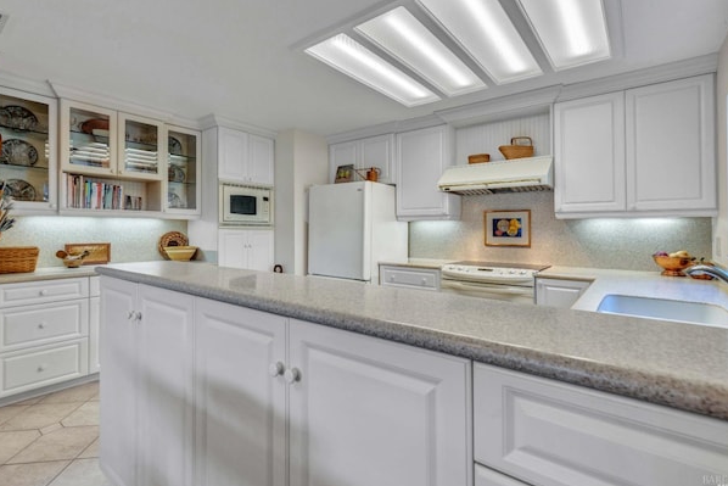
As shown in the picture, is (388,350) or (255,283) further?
(255,283)

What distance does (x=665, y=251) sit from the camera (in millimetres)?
2947

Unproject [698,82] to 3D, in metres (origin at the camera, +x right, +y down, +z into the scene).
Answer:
(2.32, -1.12, 2.59)

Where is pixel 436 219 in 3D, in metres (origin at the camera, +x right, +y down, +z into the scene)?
(0.75, -0.24, 3.85)

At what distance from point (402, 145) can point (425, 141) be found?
0.28m

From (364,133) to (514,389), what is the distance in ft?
13.1

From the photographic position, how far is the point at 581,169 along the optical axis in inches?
119

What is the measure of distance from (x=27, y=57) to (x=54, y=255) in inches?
65.0

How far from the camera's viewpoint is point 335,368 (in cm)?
84

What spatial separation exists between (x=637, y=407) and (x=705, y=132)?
3011 millimetres

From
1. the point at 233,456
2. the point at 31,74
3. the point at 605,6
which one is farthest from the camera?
the point at 31,74

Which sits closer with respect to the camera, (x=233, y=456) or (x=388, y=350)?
(x=388, y=350)

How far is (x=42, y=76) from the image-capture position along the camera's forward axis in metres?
2.73

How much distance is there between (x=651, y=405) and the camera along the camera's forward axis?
1.62ft

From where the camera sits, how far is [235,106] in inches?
137

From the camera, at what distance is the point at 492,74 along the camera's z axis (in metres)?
2.78

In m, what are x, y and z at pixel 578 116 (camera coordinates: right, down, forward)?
(1.75, -1.03, 3.02)

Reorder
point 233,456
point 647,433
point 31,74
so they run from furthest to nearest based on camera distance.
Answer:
point 31,74, point 233,456, point 647,433

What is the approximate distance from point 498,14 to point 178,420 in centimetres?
242

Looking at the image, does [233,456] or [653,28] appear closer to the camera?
[233,456]

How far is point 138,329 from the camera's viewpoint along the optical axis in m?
1.47

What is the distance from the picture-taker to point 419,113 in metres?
3.72

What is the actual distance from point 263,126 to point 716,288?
4.03 meters
